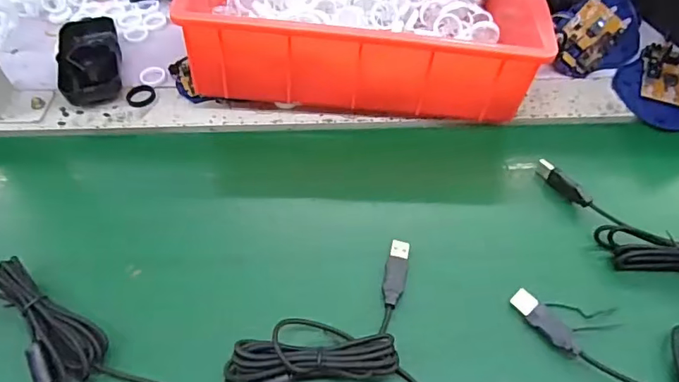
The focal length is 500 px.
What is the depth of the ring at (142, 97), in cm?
45.9
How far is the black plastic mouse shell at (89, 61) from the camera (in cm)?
47.4
